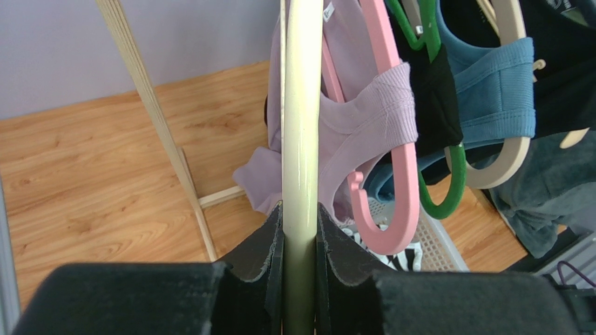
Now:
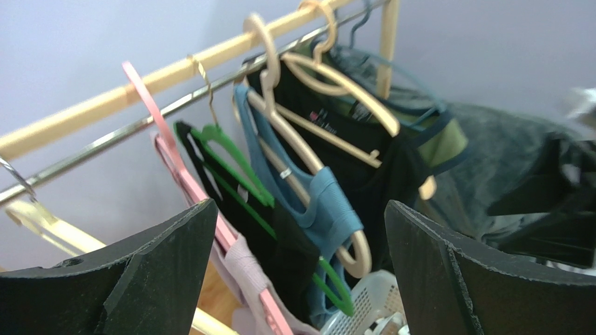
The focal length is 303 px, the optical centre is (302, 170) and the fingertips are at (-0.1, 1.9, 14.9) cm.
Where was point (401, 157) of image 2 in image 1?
[583, 86]
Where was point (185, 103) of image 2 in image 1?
out of view
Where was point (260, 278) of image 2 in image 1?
[413, 127]
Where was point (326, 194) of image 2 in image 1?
[511, 73]
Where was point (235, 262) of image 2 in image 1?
[391, 90]
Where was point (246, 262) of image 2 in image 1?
[407, 98]
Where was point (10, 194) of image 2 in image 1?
out of view
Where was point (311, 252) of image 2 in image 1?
[451, 131]
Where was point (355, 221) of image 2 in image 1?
[532, 126]
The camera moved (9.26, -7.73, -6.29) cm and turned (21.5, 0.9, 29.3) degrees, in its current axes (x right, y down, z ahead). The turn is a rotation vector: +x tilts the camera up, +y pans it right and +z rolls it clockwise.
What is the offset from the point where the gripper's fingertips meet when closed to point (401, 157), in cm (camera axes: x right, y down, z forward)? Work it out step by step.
Same point in image 1: (583, 86)
Lens distortion: small
Corrected for the turn = (583, 86) rotated by (-21.5, -0.9, -29.3) degrees = (505, 87)
Parallax in x = 505 - 401 = 104 px
Pixels from centre = 505 - 302 = 203 px
Depth = (focal length × move right - pixels from centre × move ahead) / parallax = (303 × 9.26 - 203 × (-6.29)) / 104 = (2805.78 - (-1276.87)) / 104 = 4082.65 / 104 = 39.3 cm
Right of the camera = (x - centre x) × depth / focal length = (401 - 302) × 39.3 / 303 = 12.8 cm
Down from the camera = (y - centre y) × depth / focal length = (157 - 170) × 39.3 / 303 = -1.7 cm
From the fingertips = (right, down, depth) - fingertips = (12.8, -1.7, 39.3) - (-0.1, 1.9, 14.9) = (12.9, -3.6, 24.4) cm
Between the fingers? no
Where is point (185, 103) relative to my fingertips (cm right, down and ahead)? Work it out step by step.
Same point in image 1: out of view, so can't triangulate
Depth by eye ≈ 29.3 cm
Right of the camera = (x - centre x) × depth / focal length = (185 - 302) × 29.3 / 303 = -11.3 cm
Down from the camera = (y - centre y) × depth / focal length = (103 - 170) × 29.3 / 303 = -6.5 cm
From the fingertips = (right, down, depth) - fingertips = (-11.3, -6.5, 29.3) - (-0.1, 1.9, 14.9) = (-11.2, -8.4, 14.4) cm
Between the fingers? no
